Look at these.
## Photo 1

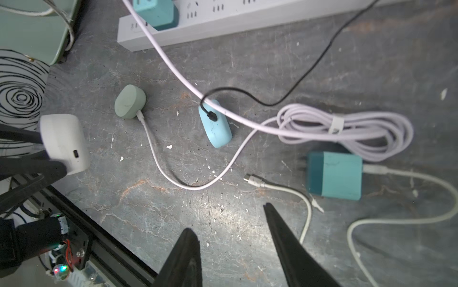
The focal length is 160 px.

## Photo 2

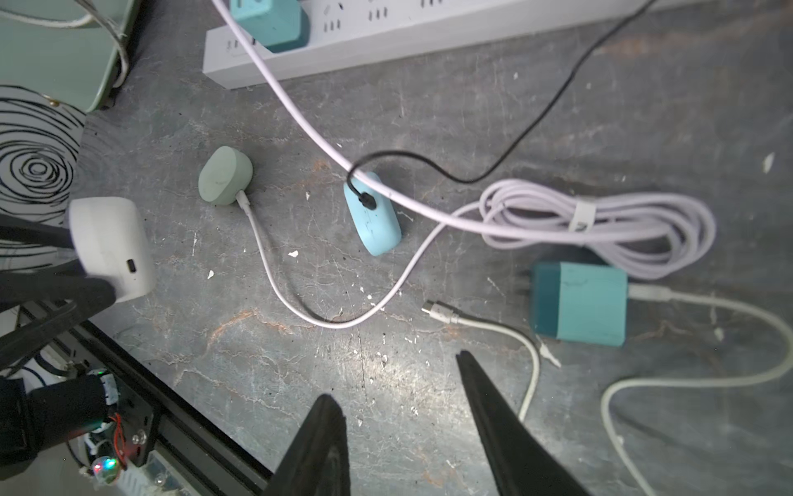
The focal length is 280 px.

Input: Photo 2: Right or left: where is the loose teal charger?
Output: Right.
